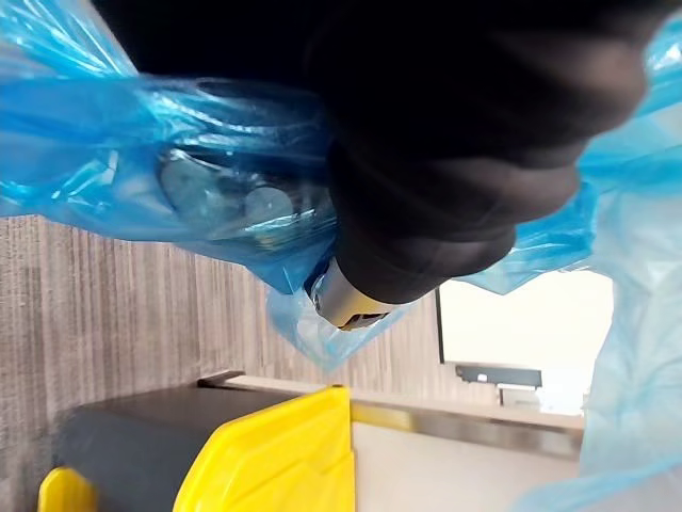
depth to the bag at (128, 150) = 0.097 m.
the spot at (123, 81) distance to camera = 0.086 m.
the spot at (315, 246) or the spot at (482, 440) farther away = The spot at (482, 440).
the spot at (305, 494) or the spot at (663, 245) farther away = The spot at (305, 494).
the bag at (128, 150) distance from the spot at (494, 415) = 0.551 m.
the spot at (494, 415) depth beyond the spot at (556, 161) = 0.439 m.
